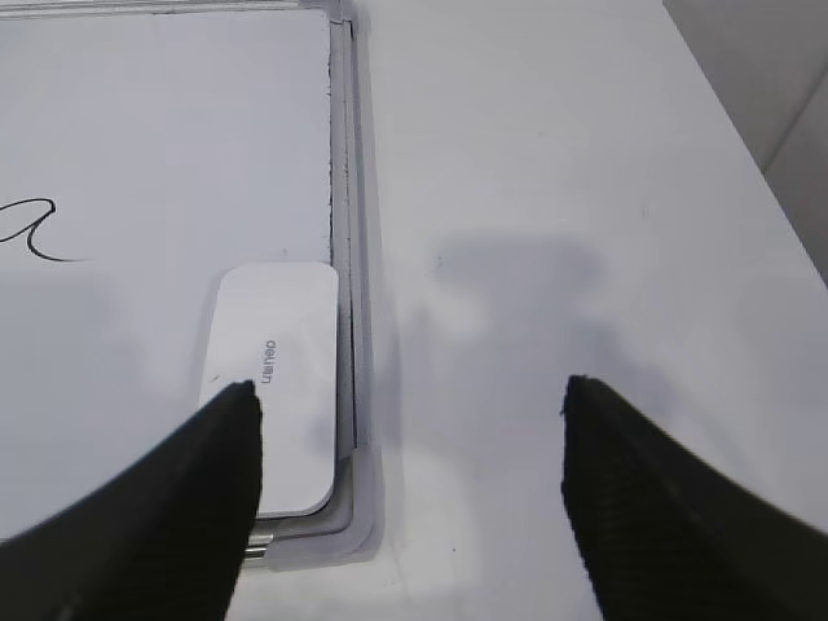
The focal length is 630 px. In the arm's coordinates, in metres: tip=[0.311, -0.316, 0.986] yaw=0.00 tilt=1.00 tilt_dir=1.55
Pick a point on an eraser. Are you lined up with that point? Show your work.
Eraser: pixel (274, 381)
Going straight down, the gripper lands at: (392, 580)
Offset right in the picture ≈ -0.054 m
Offset up in the picture ≈ 0.078 m
Picture right, in the arm's axes = (cos(yaw), sin(yaw)) = (cos(0.00), sin(0.00)) = (1.000, 0.000)
Picture up, in the arm's axes = (-sin(yaw), cos(yaw)) = (0.000, 1.000)
Move = offset right · picture right + offset up · picture up = -0.054 · (1.000, 0.000) + 0.078 · (0.000, 1.000) = (-0.054, 0.078) m
Goal = tip + move = (0.311, -0.316) + (-0.054, 0.078) = (0.257, -0.238) m
Length of the move = √((-0.054)² + 0.078²) = 0.095 m
Lined up (within 0.02 m)? 0.095 ≥ 0.02, so no
